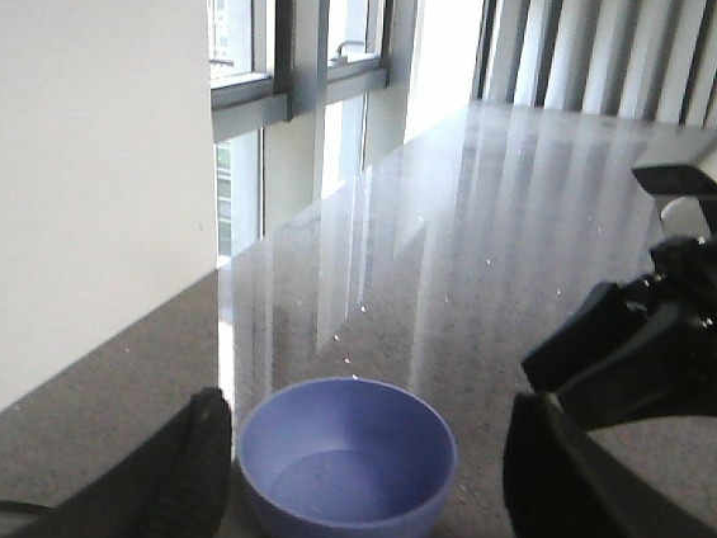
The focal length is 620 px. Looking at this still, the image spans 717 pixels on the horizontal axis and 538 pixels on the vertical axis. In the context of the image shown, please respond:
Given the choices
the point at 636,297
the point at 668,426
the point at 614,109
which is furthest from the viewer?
the point at 614,109

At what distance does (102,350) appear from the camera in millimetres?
622

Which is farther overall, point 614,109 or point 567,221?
point 614,109

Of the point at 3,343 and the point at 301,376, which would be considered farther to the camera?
the point at 301,376

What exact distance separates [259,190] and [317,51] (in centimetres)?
37.6

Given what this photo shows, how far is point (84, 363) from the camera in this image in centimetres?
60.0

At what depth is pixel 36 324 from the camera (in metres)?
0.54

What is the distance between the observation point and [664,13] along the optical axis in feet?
6.33

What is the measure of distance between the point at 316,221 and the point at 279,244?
0.363 ft

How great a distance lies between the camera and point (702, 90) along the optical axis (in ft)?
6.48

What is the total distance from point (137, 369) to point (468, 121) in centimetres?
144.1

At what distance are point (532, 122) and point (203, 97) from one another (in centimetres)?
137.9

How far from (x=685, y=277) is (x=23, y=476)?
18.20 inches

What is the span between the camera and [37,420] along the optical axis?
52.4cm

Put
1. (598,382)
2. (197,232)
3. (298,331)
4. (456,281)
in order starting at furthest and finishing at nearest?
(456,281), (197,232), (298,331), (598,382)

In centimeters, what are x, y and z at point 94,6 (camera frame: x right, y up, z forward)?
(-21.8, 21.7, 52.5)

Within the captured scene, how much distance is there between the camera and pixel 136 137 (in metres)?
0.60

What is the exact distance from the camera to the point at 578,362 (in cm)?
35.0

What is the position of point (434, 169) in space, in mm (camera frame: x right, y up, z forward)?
(161, 211, 1312)

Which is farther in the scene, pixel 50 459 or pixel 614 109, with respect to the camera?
pixel 614 109

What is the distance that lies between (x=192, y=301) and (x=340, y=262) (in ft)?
0.71

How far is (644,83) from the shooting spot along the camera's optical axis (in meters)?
2.01

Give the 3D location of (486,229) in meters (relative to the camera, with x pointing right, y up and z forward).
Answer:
(0.208, 0.065, 1.007)
